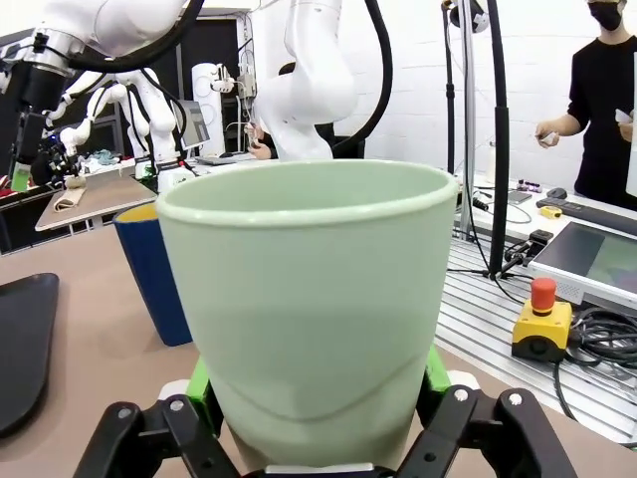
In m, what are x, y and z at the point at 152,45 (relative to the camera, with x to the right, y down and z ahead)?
(-0.208, -0.253, 0.370)

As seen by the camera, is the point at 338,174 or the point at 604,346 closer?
the point at 338,174

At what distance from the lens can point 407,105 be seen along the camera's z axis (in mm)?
2785

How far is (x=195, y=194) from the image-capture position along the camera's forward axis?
112 millimetres

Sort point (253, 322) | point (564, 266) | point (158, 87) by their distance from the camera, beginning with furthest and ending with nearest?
point (158, 87), point (564, 266), point (253, 322)

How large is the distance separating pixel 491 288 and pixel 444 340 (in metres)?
0.19

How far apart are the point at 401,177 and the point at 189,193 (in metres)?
0.07

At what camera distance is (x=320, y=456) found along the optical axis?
93 mm

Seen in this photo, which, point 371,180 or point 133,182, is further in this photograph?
point 133,182

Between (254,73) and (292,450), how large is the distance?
528.4 centimetres

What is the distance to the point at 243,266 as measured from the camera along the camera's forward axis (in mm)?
68

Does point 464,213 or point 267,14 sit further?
point 267,14

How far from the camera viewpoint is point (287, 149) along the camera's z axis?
27.73 inches

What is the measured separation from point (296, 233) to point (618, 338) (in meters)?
0.55

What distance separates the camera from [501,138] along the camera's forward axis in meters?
0.49

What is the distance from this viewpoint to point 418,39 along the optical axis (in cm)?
248.7

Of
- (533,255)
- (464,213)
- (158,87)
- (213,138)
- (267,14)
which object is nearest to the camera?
(533,255)

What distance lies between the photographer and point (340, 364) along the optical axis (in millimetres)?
78

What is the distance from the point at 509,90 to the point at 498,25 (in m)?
2.07

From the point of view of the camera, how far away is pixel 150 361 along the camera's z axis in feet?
0.89

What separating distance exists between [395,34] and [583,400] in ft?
10.04

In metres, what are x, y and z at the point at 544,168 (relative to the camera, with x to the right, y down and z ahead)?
(1.504, -0.517, 2.027)

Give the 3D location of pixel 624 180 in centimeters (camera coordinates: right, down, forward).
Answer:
(110.0, -23.7, 94.0)
